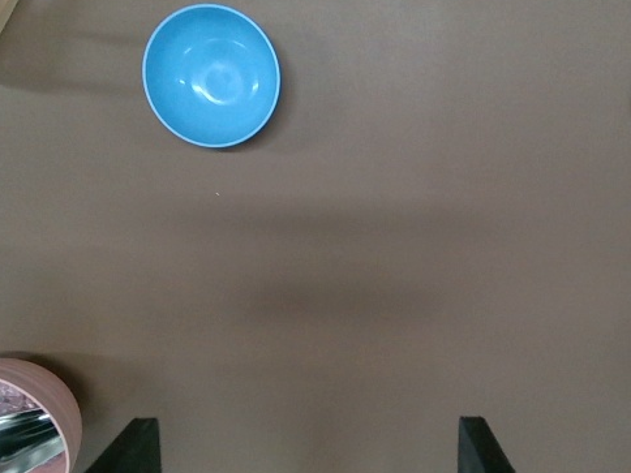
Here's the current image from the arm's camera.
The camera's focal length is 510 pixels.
how far point (176, 243) from point (424, 181)
Use millimeters. Digits only. Answer: 293
What is the depth value of point (261, 61)? Use millimeters. Digits only. Answer: 519
What's the camera depth reading for point (210, 309)? Use millimeters. Digits only. Answer: 615
Find out if point (374, 133) is farther than 1000mm from the camera
(Y/N) Answer: N
Compute the depth of point (411, 179) in camera coordinates. Use millimeters. Digits only. Answer: 560
Give the 3D distance separating point (304, 265) and point (411, 179). Use millimeters. Digits only. Answer: 158
